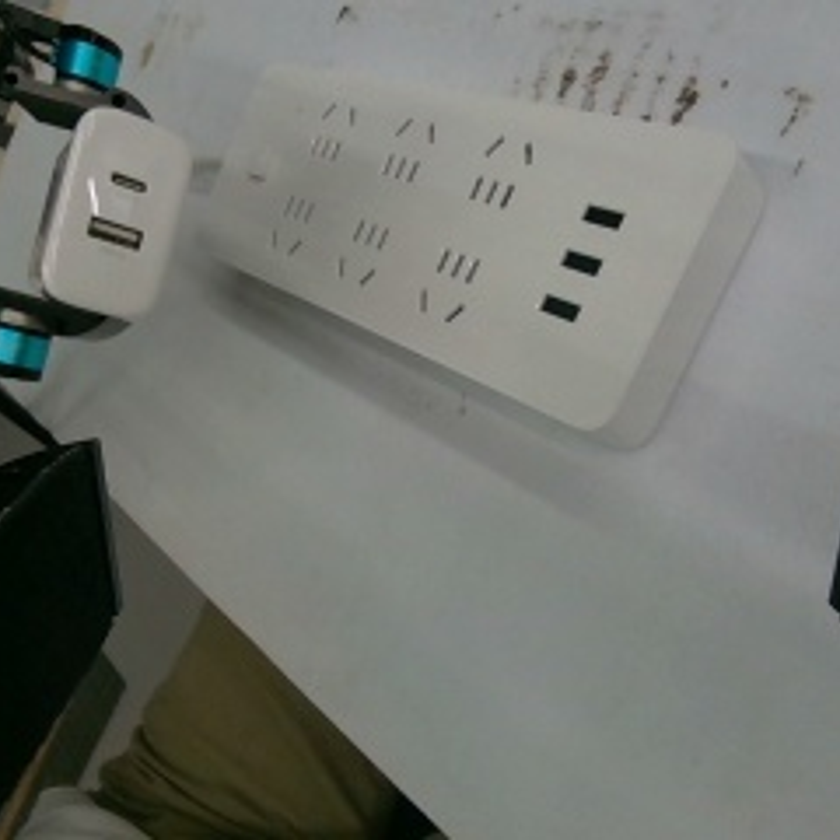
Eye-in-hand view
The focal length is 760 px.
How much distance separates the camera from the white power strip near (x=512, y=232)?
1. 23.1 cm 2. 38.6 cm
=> 1.
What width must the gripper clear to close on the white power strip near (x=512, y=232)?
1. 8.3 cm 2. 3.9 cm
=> 1.
